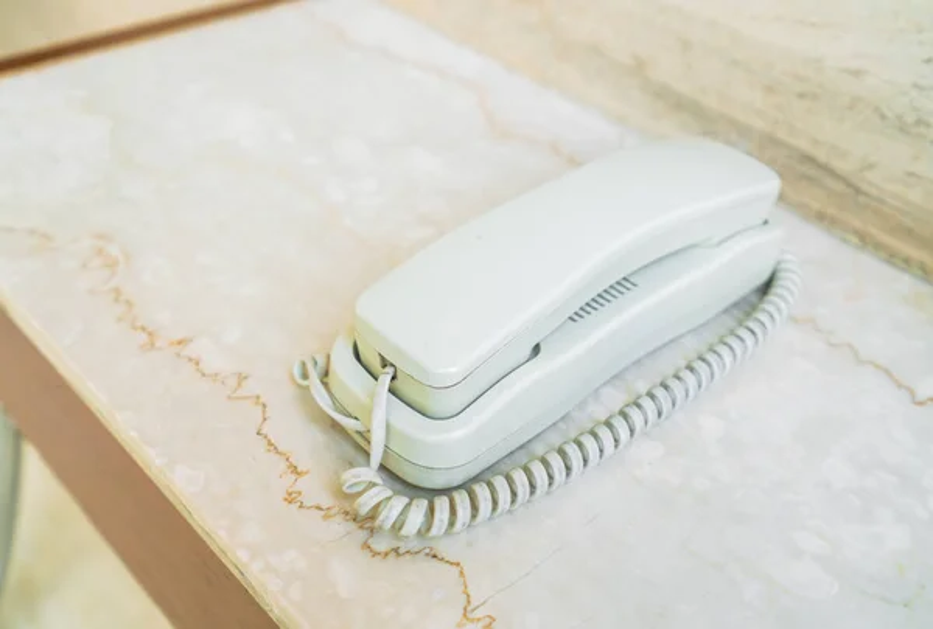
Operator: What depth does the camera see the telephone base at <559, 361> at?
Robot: 47.6 centimetres.
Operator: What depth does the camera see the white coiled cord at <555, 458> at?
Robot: 46.9 centimetres.
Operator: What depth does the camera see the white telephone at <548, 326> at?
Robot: 46.9 centimetres.
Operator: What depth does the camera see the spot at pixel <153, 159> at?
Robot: 61.8 centimetres.
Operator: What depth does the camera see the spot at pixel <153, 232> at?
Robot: 57.1 centimetres.
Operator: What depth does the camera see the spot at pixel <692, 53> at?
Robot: 61.6 centimetres.
